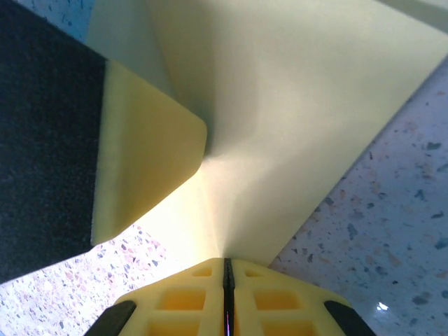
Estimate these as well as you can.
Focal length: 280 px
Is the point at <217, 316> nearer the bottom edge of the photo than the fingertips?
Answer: Yes
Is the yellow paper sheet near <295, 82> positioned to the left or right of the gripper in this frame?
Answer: Right
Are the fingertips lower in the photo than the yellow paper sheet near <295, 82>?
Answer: Yes
